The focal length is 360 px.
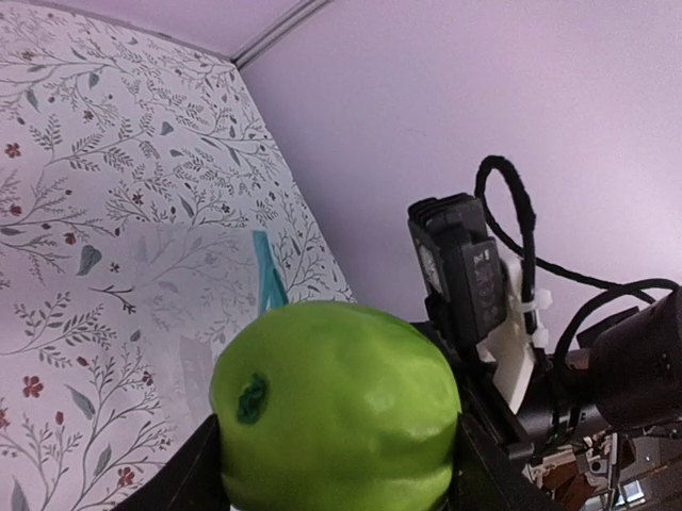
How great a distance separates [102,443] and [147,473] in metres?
0.044

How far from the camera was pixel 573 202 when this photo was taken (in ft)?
1.795

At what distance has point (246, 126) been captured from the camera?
603 millimetres

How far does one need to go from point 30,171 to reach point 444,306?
1.105 feet

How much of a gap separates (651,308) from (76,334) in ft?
1.198

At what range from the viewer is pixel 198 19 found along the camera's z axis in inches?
20.67

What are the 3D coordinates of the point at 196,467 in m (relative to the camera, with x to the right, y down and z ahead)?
(-0.031, 0.048, 0.067)

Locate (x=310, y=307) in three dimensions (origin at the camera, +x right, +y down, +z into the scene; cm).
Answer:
(-0.7, 1.5, 9.4)

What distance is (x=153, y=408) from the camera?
0.258 metres

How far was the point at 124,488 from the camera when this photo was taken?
0.652 feet

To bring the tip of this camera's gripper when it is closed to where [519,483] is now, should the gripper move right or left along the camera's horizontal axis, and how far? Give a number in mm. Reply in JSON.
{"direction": "right", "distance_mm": 37}

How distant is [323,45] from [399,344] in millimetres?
726

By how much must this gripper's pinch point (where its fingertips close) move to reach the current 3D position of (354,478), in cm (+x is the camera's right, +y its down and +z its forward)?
(0.3, -0.4, -2.7)

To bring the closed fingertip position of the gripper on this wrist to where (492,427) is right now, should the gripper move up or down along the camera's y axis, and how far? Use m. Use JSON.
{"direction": "down", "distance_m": 0.020}

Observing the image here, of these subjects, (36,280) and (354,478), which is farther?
(36,280)

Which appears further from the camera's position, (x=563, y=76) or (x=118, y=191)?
(x=563, y=76)

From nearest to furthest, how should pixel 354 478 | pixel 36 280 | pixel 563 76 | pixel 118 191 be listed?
pixel 354 478 < pixel 36 280 < pixel 118 191 < pixel 563 76

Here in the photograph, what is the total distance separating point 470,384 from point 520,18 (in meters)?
0.668

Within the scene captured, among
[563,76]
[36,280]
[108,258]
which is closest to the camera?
[36,280]

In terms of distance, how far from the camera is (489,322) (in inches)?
4.86

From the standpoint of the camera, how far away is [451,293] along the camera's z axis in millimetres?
119

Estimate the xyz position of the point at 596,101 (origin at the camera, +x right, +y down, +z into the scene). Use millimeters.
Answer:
(456, -263, 493)

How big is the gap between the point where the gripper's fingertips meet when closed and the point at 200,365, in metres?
0.270

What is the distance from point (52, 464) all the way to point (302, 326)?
237mm

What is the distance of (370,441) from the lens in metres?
0.068

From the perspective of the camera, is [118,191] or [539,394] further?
[118,191]

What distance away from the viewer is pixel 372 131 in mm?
658
